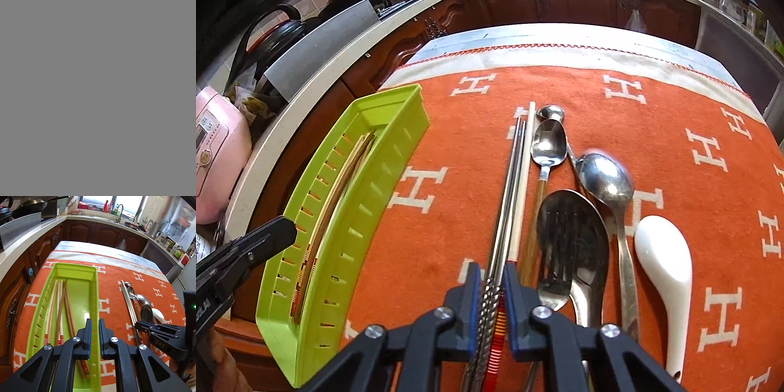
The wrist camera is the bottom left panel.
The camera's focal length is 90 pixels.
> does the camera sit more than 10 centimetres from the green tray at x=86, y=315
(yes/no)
Yes.
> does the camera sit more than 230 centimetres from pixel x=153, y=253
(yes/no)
No.
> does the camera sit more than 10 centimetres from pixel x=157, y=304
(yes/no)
Yes.
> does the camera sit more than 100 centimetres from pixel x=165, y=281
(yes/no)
No.
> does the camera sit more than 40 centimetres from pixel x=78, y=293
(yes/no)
No.
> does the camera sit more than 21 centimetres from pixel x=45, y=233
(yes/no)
Yes.
